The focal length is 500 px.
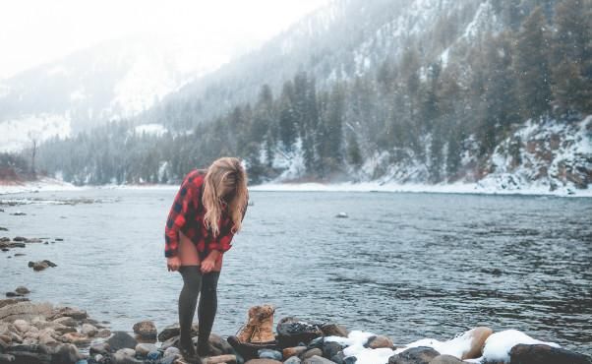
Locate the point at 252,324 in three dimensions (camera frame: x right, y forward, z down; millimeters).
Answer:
(-699, 8062, 2270)

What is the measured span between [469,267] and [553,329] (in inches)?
269

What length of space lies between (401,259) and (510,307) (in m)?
7.03

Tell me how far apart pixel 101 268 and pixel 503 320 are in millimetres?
12415

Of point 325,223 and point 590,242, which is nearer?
point 590,242

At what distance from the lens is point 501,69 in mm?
74438

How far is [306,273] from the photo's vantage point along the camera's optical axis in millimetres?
15641

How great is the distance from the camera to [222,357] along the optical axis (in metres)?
6.70

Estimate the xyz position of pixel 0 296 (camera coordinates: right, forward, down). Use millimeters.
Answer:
(-7255, 12391, 2813)

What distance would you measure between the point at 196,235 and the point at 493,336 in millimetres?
4041

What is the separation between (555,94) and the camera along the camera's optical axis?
6150 cm

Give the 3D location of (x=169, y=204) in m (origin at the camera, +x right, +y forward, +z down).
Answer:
(-15.17, 60.59, 2.66)

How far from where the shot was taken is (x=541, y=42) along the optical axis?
65.6 meters

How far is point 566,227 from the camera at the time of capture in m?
25.7

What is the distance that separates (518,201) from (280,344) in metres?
46.1

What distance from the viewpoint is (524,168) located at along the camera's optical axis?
63.7m

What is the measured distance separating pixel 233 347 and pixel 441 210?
36.1 meters

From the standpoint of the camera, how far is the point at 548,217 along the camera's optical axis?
1227 inches

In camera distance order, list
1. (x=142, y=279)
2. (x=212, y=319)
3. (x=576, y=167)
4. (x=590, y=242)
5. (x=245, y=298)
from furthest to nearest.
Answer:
1. (x=576, y=167)
2. (x=590, y=242)
3. (x=142, y=279)
4. (x=245, y=298)
5. (x=212, y=319)

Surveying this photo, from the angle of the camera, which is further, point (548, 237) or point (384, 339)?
point (548, 237)

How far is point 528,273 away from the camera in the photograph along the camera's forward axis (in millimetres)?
15008

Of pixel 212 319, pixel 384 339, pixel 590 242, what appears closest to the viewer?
pixel 212 319

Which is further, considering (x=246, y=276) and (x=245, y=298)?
(x=246, y=276)
